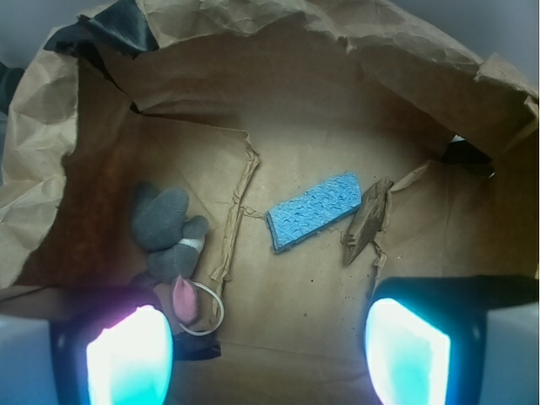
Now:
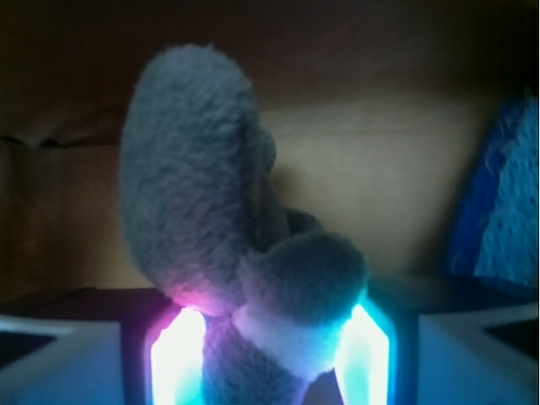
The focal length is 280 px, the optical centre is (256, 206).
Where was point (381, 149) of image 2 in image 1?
[319, 151]
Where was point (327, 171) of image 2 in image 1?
[293, 158]
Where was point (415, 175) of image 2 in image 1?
[333, 166]
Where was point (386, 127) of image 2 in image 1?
[323, 142]
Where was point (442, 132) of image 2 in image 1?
[348, 148]
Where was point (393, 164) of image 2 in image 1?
[324, 159]
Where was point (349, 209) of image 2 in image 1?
[301, 178]
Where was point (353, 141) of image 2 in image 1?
[307, 145]
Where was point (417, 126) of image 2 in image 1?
[337, 143]
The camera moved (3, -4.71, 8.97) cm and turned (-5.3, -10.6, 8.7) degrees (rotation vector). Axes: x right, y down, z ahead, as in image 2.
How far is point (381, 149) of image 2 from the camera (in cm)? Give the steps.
Same point in image 1: (319, 151)
Lens distortion: small
Corrected for the turn = (319, 151) rotated by (5.3, 10.6, -8.7) degrees = (367, 105)
Parallax in y = 105 - 149 = -44 px
Pixels from centre = 105 - 206 = -101 px
Depth = (focal length * move down - pixels from centre * move ahead) / parallax = (280 * (-4.71) - (-101) * 8.97) / (-44) = (-1318.8 - (-905.97)) / (-44) = -412.83 / (-44) = 9.4 cm
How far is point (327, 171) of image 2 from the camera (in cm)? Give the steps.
Same point in image 1: (293, 158)
Lens distortion: small
Corrected for the turn = (293, 158) rotated by (5.3, 10.6, -8.7) degrees = (339, 119)
Parallax in y = 119 - 171 = -52 px
Pixels from centre = 119 - 206 = -87 px
Depth = (focal length * move down - pixels from centre * move ahead) / parallax = (280 * (-4.71) - (-87) * 8.97) / (-52) = (-1318.8 - (-780.39)) / (-52) = -538.41 / (-52) = 10.4 cm
